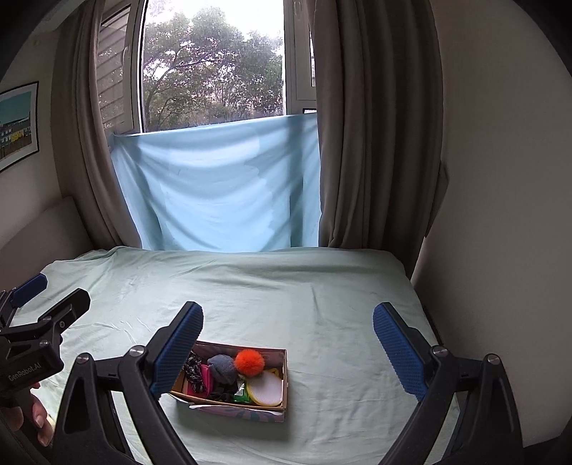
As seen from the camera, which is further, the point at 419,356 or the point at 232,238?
the point at 232,238

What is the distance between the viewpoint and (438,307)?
754 millimetres

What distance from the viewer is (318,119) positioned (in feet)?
2.463

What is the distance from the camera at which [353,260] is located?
2.845 ft

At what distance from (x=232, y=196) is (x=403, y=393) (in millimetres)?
1074

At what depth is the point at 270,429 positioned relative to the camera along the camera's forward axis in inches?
15.01

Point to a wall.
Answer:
(500, 215)

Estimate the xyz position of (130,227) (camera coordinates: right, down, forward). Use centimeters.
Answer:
(-93.2, -9.6, 108.2)

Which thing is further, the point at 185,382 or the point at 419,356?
the point at 185,382

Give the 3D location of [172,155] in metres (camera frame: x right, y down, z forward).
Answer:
(-0.582, -0.450, 0.956)

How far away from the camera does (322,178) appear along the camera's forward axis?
0.859m

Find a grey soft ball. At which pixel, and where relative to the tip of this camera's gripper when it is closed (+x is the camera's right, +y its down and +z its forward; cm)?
(221, 366), offset (-15.8, 26.5, 33.4)

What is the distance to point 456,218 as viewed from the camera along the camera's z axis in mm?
657

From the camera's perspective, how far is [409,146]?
747 millimetres

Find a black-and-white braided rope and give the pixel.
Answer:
[194, 372]

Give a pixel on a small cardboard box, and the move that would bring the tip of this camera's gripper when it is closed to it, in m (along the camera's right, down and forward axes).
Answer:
(284, 379), offset (-0.004, 0.267, 0.294)

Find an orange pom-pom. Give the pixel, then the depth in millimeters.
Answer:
(248, 361), 467 millimeters

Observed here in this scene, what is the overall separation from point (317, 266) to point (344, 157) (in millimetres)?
433

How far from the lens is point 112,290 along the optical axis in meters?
0.760

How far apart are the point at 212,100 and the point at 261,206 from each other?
0.630m

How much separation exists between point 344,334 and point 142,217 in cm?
125.6
